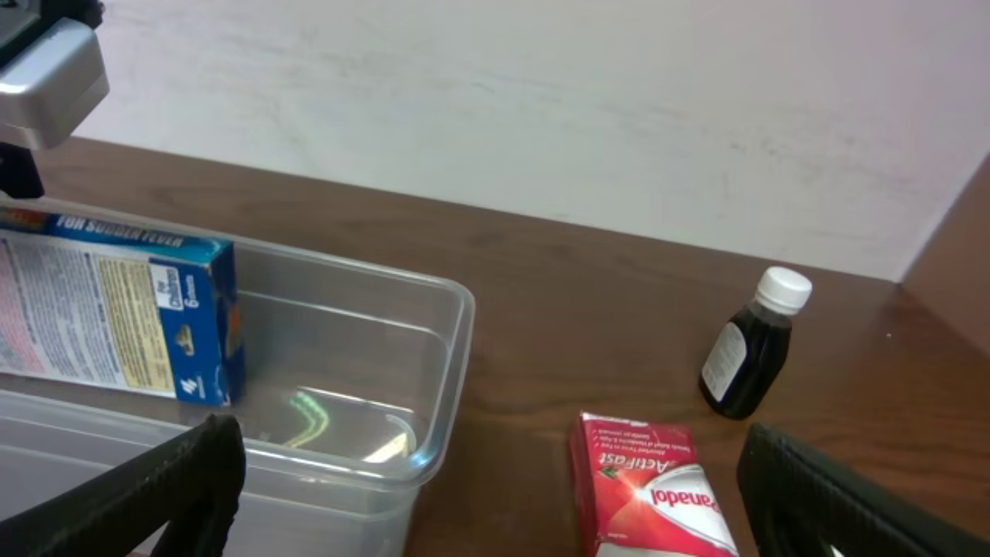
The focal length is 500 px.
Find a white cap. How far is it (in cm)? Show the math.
Location: (785, 287)
Endpoints: (773, 309), (793, 271)
Apparent size = √((793 − 773)² + (309 − 271)²) = 43 px
Real size ≈ 2.9 cm
Distance from the camera = focal length × real size ÷ apparent size = 500 × 2.9 ÷ 43 = 33.7 cm
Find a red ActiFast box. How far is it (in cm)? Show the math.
Location: (647, 508)
Endpoints: (576, 485), (709, 485)
Apparent size = 709 − 576 = 133 px
Real size ≈ 6.9 cm
Distance from the camera = focal length × real size ÷ apparent size = 500 × 6.9 ÷ 133 = 25.9 cm
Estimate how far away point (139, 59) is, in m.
0.54
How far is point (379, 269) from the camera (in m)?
0.27
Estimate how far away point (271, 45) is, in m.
0.53
